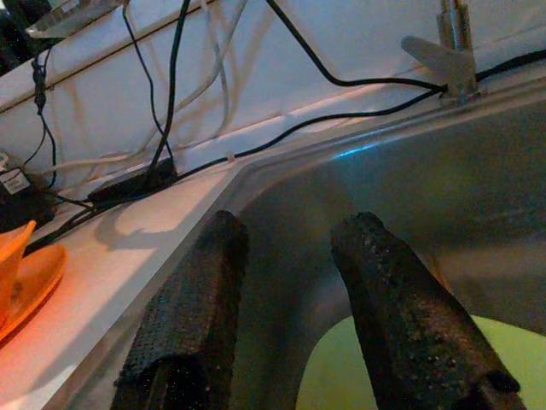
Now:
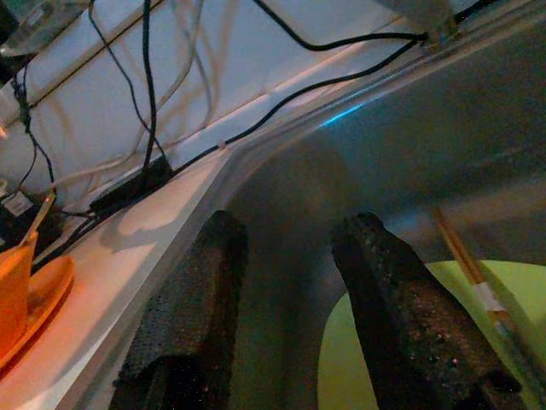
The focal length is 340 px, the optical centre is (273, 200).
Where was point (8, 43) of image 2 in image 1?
[37, 25]
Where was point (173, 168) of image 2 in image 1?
[178, 172]
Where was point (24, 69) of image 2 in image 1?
[47, 51]
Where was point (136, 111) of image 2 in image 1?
[151, 110]
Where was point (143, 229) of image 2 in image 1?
[142, 231]
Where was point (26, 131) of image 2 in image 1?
[39, 113]
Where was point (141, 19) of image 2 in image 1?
[174, 23]
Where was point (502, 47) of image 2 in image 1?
[519, 114]
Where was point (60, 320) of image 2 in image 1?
[46, 314]
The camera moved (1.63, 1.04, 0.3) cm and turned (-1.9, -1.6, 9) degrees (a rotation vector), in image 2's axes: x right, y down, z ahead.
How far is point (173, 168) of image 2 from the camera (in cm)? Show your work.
Match in image 1: (178, 172)
Lens distortion: small
Without the rotation = (178, 172) rotated by (1.9, 1.6, -9) degrees = (184, 175)
Shift in x = 184 - 173 = 11 px
Pixels from centre = 184 - 273 = -89 px
Depth = (focal length * move right - pixels from centre * move ahead) / shift = (340 * 1.63 - (-89) * 0.3) / 11 = (554.2 - (-26.7)) / 11 = 580.9 / 11 = 52.8 cm
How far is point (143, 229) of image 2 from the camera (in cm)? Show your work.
Match in image 1: (142, 231)
Lens distortion: small
Without the rotation = (142, 231) rotated by (1.9, 1.6, -9) degrees = (159, 239)
Shift in x = 159 - 143 = 16 px
Pixels from centre = 159 - 273 = -114 px
Depth = (focal length * move right - pixels from centre * move ahead) / shift = (340 * 1.63 - (-114) * 0.3) / 16 = (554.2 - (-34.2)) / 16 = 588.4 / 16 = 36.8 cm
